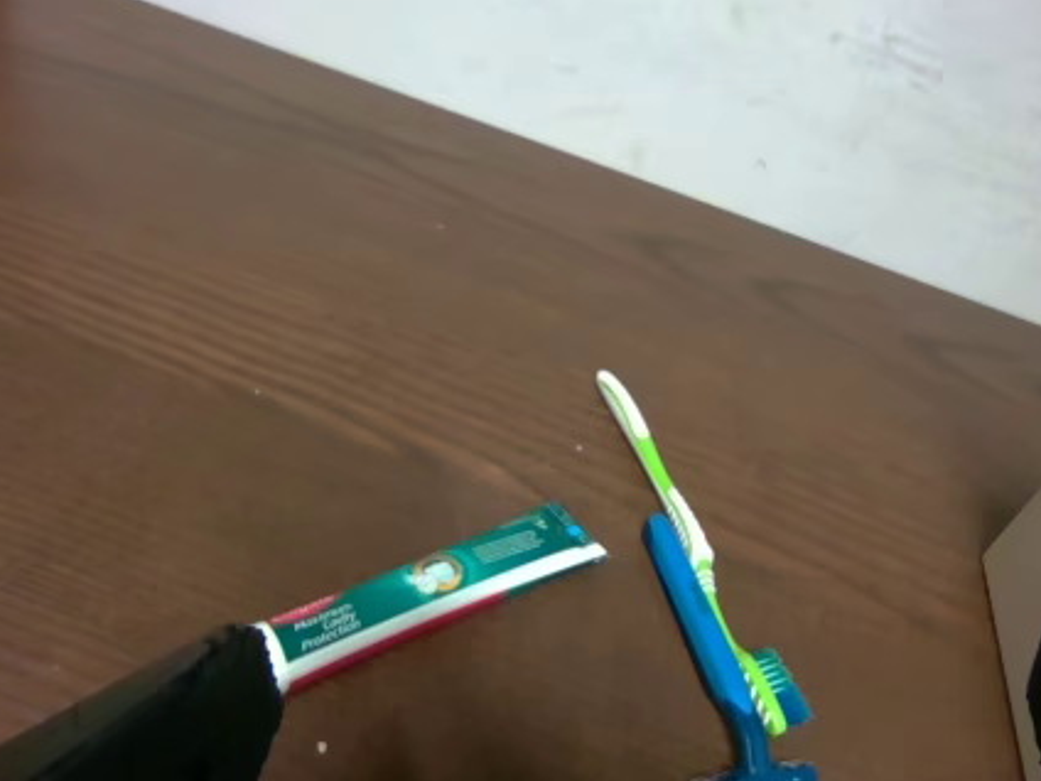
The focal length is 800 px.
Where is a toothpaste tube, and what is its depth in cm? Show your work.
Pixel: (359, 622)
Edges: (417, 561), (443, 622)
Span in pixels = sqrt((443 - 417)^2 + (622 - 561)^2) = 66 px
Actual span ≈ 2.1 cm
Depth = focal length * actual span / span in pixels = 800 * 2.1 / 66 = 25.5 cm
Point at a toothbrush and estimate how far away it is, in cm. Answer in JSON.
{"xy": [772, 688], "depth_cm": 27.3}
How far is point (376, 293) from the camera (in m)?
0.396
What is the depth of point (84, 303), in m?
0.330
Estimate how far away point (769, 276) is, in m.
0.541
